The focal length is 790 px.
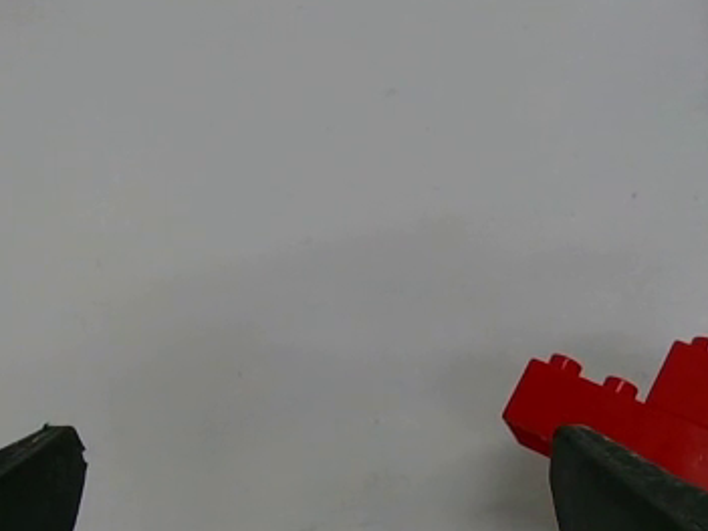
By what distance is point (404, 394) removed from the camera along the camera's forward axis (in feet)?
0.952

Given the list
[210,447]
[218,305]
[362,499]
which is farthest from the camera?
[218,305]

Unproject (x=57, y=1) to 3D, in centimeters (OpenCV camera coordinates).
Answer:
(-17.0, -15.0, 46.7)

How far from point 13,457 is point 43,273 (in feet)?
0.911

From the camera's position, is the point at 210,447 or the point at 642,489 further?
the point at 210,447

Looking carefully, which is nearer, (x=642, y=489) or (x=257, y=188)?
(x=642, y=489)

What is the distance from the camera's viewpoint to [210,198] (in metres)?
0.364

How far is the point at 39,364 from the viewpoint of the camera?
35.8 cm

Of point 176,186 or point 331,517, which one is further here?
point 176,186

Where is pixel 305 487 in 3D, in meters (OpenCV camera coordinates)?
(-0.018, 0.083, 0.287)

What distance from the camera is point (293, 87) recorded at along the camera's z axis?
375mm

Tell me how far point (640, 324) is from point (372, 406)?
99 millimetres

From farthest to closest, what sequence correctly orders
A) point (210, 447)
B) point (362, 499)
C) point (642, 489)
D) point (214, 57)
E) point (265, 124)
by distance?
1. point (214, 57)
2. point (265, 124)
3. point (210, 447)
4. point (362, 499)
5. point (642, 489)

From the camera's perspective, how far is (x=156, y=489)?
30.8 cm

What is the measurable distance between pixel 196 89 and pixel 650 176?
0.715ft

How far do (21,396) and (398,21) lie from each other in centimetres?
24.2

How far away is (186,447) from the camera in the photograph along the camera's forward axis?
1.024 ft

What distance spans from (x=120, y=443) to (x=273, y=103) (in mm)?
168

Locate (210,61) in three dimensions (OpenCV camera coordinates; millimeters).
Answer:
(-71, -99, 401)

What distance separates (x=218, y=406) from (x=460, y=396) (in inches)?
3.90

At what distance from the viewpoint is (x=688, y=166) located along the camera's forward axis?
292 mm

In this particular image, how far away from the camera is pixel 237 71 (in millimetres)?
392

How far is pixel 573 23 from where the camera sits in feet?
1.102
